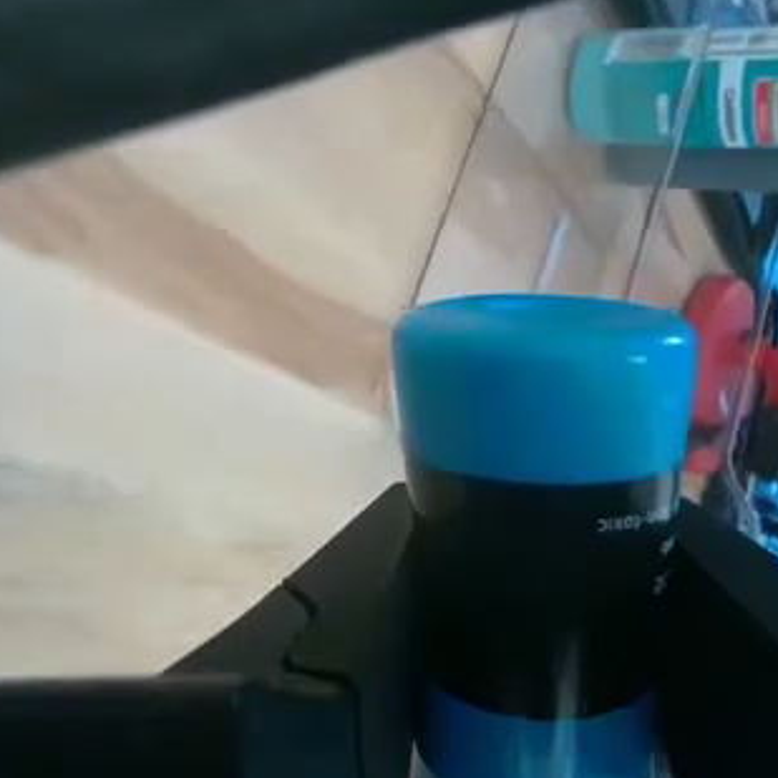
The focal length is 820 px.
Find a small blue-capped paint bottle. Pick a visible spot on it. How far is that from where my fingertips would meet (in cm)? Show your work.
Where the fingertips would meet: at (546, 510), depth ≈ 11.0 cm
Small blue-capped paint bottle: at (547, 381), depth ≈ 7.6 cm
Ahead = object depth − fingertip depth = 7.6 − 11.0 = -3.4 cm
Right of the fingertips ≈ -0.3 cm
Down from the fingertips ≈ -1.8 cm
Straight-line distance = √(ahead² + right² + down²) = √((-3.4)² + (-0.3)² + (-1.8)²) = 3.9 cm
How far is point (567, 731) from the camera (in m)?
0.083
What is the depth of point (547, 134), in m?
0.362
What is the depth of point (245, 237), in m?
0.225
